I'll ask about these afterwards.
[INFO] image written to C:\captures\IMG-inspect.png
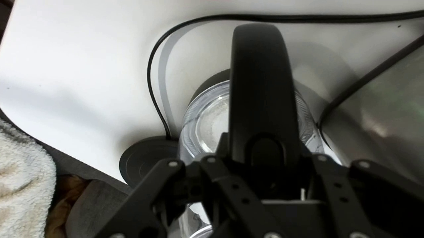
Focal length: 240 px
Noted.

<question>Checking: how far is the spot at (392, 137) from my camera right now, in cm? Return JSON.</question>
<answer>{"value_cm": 21.3}</answer>
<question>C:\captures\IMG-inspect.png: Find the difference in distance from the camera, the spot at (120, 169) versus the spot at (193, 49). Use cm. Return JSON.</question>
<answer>{"value_cm": 10.0}</answer>
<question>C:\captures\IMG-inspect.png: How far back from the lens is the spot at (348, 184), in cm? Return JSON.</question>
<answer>{"value_cm": 9.8}</answer>
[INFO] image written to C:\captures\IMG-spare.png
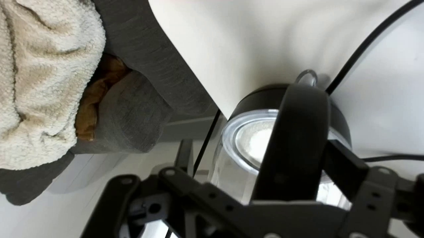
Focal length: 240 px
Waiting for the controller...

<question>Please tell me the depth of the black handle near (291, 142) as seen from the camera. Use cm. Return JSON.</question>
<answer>{"value_cm": 15.6}</answer>
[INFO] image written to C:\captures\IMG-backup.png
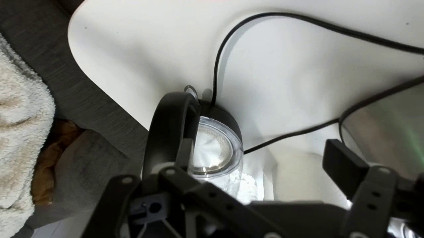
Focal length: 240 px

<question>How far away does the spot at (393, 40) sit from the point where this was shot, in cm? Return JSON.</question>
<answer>{"value_cm": 30.4}</answer>
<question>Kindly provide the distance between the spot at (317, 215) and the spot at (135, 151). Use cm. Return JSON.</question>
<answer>{"value_cm": 99.4}</answer>
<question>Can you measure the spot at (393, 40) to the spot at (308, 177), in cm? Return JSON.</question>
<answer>{"value_cm": 24.1}</answer>
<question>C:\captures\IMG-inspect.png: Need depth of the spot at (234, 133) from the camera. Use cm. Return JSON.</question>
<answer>{"value_cm": 12.9}</answer>
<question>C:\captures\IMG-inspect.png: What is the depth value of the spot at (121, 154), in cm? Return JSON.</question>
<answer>{"value_cm": 37.9}</answer>
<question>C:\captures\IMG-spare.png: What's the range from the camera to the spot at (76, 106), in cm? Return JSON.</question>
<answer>{"value_cm": 85.8}</answer>
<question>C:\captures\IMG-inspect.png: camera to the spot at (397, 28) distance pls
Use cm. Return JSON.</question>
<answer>{"value_cm": 24.3}</answer>
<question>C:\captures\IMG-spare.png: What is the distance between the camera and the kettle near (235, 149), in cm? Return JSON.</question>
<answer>{"value_cm": 32.9}</answer>
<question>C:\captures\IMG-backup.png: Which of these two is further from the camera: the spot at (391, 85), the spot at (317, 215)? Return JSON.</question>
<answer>{"value": "spot at (391, 85)"}</answer>
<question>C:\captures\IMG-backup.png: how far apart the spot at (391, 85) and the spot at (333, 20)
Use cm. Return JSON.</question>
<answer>{"value_cm": 13.8}</answer>
